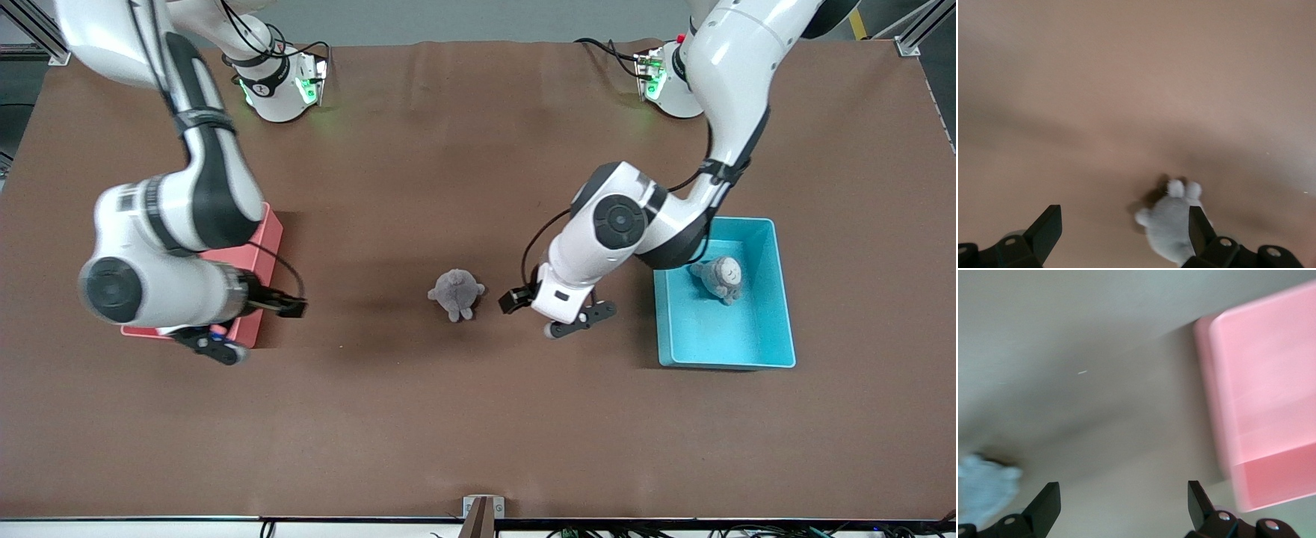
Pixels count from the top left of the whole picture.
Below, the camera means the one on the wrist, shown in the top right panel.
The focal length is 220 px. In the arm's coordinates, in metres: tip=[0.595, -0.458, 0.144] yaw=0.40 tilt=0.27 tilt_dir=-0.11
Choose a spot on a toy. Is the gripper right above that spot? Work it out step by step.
Toy: pixel (1173, 226)
Going straight down, the gripper lands at: (1106, 160)
Error right in the picture ~ 0.072 m
Error up in the picture ~ -0.073 m
Picture right, in the arm's axes = (cos(yaw), sin(yaw)) = (cos(0.40), sin(0.40)) = (0.921, 0.389)
Picture up, in the arm's axes = (-sin(yaw), cos(yaw)) = (-0.389, 0.921)
Move = error right * picture right + error up * picture up = 0.072 * (0.921, 0.389) + (-0.073) * (-0.389, 0.921) = (0.095, -0.039) m
Goal = tip + move = (0.595, -0.458) + (0.095, -0.039) = (0.690, -0.497) m
Distance to move = sqrt(0.095**2 + (-0.039)**2) = 0.103 m
Lined up (within 0.02 m)? 0.103 >= 0.02, so no
